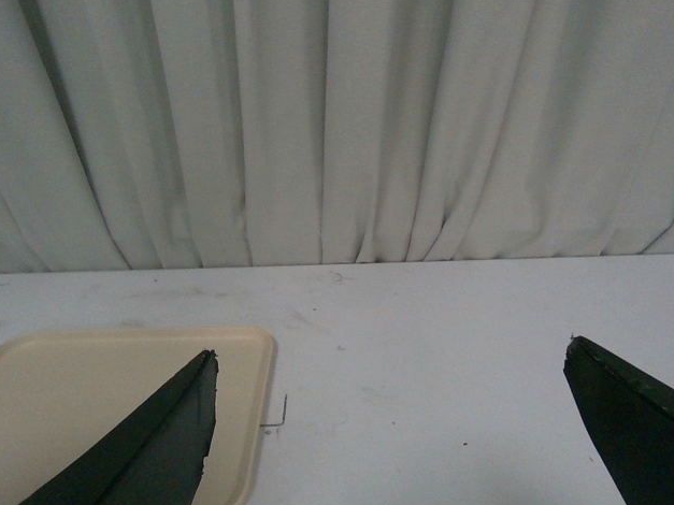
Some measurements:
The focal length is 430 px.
1. dist the spot at pixel (488, 80) to the spot at pixel (442, 112)?
[A] 57 mm
[B] 39 mm
A
2. Could you check if the spot at pixel (282, 34) is closer to the camera than 230 mm?
[A] No
[B] Yes
A
3. i need the depth for the spot at pixel (442, 112)
[A] 1370 mm
[B] 2333 mm
[C] 473 mm
[D] 805 mm
C
4. Compute the depth of the spot at pixel (572, 294) in camera coordinates.
[A] 4779 mm
[B] 2322 mm
[C] 548 mm
[D] 1128 mm
C
5. How far is the spot at pixel (460, 23) from me, looking through this camera?
[A] 200 mm
[B] 421 mm
[C] 95 mm
B
6. How far away does the spot at pixel (488, 80) sit from the point where this was shot?
[A] 285 mm
[B] 455 mm
B
7. What's the z-distance of the spot at pixel (189, 415) from the camera?
[A] 83 mm
[B] 286 mm
[C] 44 mm
[D] 154 mm
A
